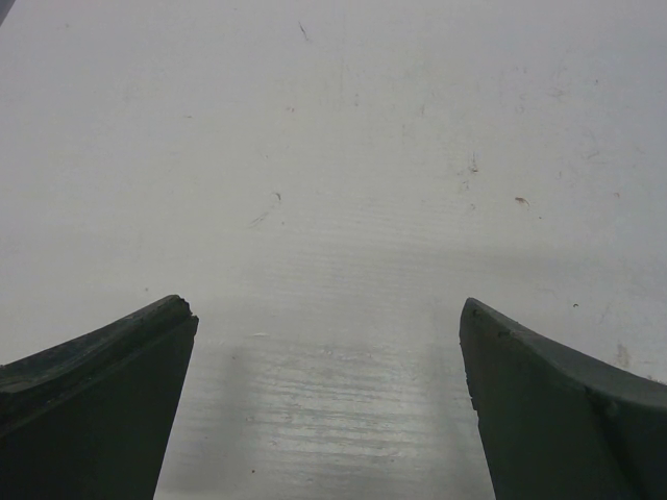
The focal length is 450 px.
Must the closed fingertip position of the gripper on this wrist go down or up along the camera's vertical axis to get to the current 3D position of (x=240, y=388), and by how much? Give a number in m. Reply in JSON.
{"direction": "down", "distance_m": 0.036}

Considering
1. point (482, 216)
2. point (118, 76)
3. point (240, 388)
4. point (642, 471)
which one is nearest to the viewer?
point (642, 471)

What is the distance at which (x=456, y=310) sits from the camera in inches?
7.46

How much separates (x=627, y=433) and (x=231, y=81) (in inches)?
9.77

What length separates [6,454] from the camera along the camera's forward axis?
0.205 feet

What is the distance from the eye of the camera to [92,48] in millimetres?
275

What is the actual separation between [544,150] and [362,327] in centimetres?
13.0

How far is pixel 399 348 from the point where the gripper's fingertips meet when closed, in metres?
0.05

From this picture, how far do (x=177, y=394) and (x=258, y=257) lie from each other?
82 mm

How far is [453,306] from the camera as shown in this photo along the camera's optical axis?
7.50 inches

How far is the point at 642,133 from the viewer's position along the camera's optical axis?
0.742 feet

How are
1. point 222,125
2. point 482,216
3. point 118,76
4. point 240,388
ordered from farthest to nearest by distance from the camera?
point 118,76, point 222,125, point 482,216, point 240,388

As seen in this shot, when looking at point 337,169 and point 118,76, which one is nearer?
point 337,169

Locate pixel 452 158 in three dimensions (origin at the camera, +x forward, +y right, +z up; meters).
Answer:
(0.225, 0.060, 0.045)

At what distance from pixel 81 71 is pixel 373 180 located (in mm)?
188

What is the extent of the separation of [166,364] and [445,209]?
14.2 centimetres

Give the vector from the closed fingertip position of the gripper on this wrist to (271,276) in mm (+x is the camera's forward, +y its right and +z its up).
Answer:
(51, -24, 7)

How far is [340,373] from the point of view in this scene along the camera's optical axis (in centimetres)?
18.0

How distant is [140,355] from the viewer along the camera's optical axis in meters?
0.11

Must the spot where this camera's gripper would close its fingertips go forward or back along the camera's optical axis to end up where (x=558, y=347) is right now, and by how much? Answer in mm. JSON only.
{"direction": "back", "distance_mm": 47}

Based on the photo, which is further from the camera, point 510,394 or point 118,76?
point 118,76

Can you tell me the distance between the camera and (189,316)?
143 mm

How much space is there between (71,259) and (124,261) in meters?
0.03

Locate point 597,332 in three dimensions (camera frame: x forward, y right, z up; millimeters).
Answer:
(182, 108, -34)

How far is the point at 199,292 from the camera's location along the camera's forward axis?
7.82 inches

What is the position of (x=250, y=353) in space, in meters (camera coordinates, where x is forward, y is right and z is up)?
(0.185, -0.034, -0.043)
